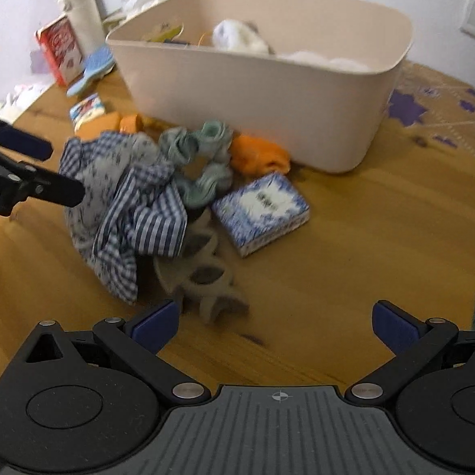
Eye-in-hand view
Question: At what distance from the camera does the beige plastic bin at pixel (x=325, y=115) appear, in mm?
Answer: 206 millimeters.

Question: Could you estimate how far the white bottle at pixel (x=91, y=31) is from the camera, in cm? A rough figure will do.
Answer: 37 centimeters.

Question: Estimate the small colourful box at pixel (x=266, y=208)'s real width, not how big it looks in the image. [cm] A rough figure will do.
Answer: 6 centimeters.

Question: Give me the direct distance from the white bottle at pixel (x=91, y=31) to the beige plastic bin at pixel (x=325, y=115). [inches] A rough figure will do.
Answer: 19 inches.

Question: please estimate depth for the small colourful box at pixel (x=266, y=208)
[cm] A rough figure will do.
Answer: 23 centimeters.

